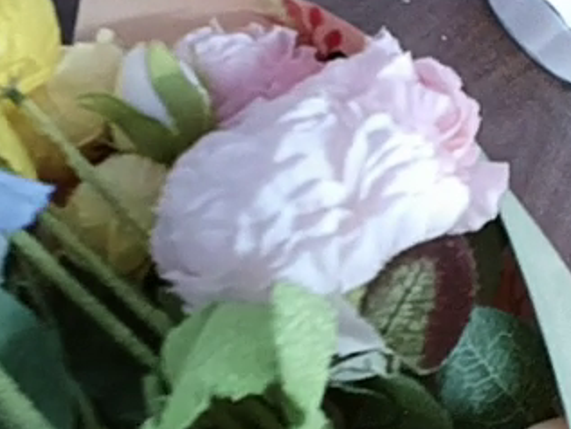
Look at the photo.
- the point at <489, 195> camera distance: 15.0 cm
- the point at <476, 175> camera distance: 14.9 cm
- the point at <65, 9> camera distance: 24.7 cm
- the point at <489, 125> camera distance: 34.4 cm
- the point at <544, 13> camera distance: 37.8 cm
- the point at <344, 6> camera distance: 33.6 cm
